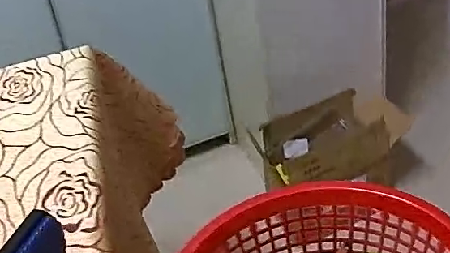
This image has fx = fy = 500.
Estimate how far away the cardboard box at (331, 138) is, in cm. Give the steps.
Real size ~ 34.9 cm
Edge pixels: (253, 142), (403, 135)
Size in pixels = sqrt((403 - 253)**2 + (142 - 135)**2) = 150 px
Depth = focal length * real size / size in pixels = 500 * 34.9 / 150 = 116.3 cm
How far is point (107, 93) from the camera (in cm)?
60.1
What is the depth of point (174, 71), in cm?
129.5
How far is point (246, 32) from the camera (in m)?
1.100
